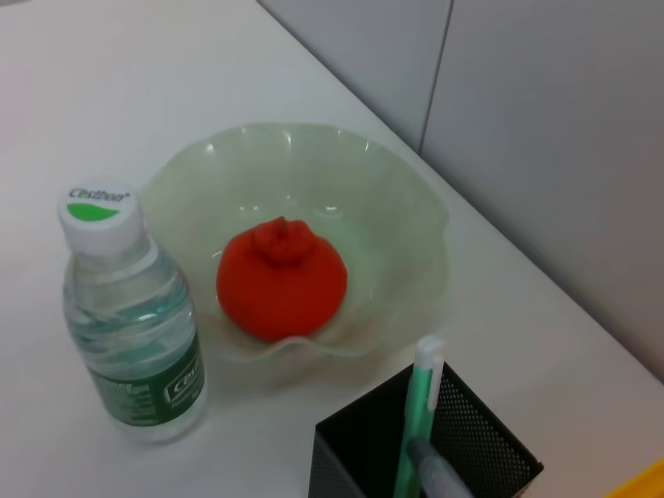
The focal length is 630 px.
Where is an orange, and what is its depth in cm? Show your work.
Position in the image: (280, 278)
Edges: (223, 310), (337, 253)
Span in pixels = sqrt((337 - 223)^2 + (310 - 253)^2) = 127 px
True span ≈ 8.3 cm
Depth = focal length * true span / span in pixels = 630 * 8.3 / 127 = 41.2 cm
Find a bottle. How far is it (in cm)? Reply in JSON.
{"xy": [130, 312], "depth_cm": 28.8}
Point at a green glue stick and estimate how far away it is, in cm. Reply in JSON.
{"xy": [418, 414], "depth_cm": 30.2}
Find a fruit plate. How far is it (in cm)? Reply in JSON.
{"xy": [400, 208], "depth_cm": 47.5}
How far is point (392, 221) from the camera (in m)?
0.480
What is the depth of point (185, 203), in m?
0.457
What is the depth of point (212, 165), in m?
0.472
